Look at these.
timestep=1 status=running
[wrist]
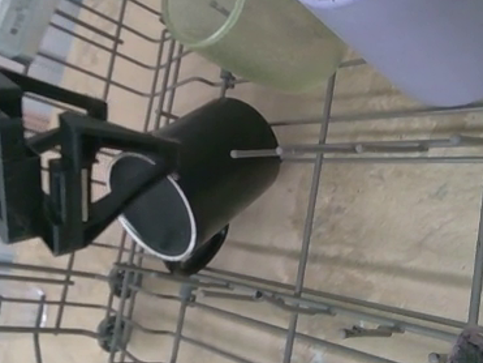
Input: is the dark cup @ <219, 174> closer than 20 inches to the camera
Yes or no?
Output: Yes.
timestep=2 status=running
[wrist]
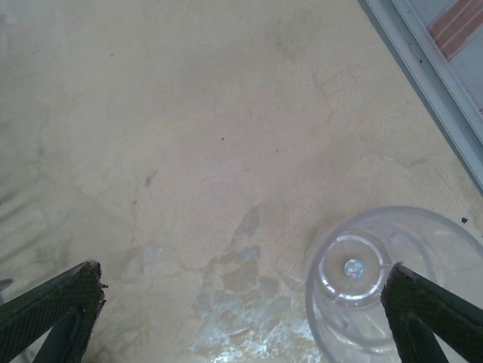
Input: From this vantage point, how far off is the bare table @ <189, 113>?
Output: 9.5 inches.
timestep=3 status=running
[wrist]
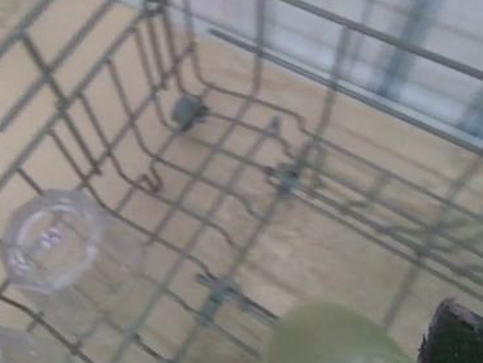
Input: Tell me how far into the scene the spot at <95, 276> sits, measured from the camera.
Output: 12.3 inches.
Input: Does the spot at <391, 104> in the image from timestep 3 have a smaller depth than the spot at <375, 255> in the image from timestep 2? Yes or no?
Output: No.
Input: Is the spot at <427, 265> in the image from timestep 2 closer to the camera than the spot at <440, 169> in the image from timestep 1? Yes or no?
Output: Yes.
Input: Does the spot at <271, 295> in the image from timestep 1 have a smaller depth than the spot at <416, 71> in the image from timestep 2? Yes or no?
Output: No.
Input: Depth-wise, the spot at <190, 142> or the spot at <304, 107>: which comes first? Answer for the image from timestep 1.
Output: The spot at <190, 142>.
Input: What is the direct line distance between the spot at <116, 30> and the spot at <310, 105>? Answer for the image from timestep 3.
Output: 8.7 inches.
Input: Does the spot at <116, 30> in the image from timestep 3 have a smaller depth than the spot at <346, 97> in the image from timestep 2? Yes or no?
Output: No.
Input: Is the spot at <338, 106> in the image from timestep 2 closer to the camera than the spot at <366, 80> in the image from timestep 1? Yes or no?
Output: Yes.
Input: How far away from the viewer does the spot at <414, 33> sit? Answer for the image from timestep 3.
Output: 17.1 inches.
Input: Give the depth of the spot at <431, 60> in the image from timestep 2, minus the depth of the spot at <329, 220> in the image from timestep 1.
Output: -5.0 inches.
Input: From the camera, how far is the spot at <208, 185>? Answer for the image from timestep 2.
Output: 9.2 inches.
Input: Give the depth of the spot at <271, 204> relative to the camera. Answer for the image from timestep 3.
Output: 17.4 inches.
